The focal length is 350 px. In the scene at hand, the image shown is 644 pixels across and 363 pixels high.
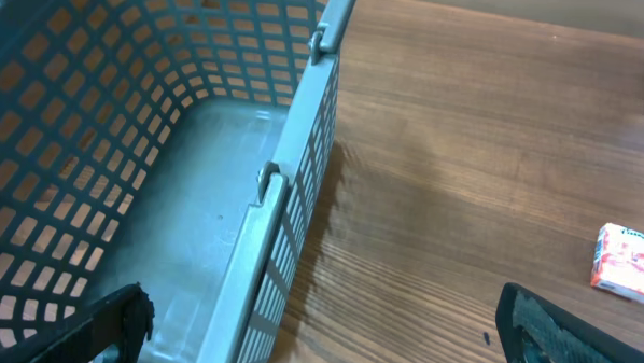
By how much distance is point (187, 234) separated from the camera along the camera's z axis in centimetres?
44.1

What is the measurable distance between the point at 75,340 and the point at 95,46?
394mm

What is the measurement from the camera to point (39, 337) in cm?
6.6

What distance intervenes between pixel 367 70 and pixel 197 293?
427 mm

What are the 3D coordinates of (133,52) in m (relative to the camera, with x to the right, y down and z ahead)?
(-0.225, -0.154, 0.412)

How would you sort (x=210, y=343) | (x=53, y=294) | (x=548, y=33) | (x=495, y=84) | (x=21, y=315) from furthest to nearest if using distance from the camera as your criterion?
(x=548, y=33) > (x=495, y=84) > (x=53, y=294) > (x=21, y=315) > (x=210, y=343)

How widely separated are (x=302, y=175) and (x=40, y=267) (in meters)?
0.29

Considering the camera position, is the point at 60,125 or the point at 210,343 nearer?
the point at 210,343

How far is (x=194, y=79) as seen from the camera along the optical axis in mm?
497

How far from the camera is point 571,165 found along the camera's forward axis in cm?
46.8

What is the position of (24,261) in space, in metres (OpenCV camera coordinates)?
(-0.287, 0.077, 0.334)

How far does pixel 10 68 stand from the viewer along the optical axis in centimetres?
29.5

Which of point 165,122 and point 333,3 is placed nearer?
point 333,3

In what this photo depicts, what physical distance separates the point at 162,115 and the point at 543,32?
0.63m

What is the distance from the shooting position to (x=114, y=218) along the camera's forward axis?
16.88 inches

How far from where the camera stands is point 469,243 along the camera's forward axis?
1.414 ft

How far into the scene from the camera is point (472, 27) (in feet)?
2.01

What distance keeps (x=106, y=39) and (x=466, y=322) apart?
505 mm

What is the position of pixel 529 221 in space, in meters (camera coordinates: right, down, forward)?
(0.262, 0.050, 0.437)

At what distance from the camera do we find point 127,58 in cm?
40.8

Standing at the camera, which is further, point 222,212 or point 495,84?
point 495,84

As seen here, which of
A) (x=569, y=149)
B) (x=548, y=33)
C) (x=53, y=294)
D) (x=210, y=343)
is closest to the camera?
(x=210, y=343)

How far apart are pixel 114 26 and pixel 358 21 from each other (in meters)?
0.42
